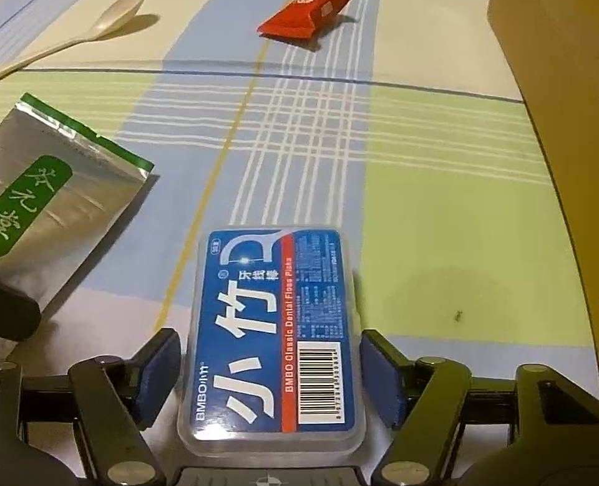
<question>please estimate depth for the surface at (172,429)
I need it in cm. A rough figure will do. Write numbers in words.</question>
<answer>Fourteen centimetres.</answer>
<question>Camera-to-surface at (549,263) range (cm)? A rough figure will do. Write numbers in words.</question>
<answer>Twenty centimetres.</answer>
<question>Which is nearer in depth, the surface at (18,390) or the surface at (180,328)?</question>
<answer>The surface at (18,390).</answer>
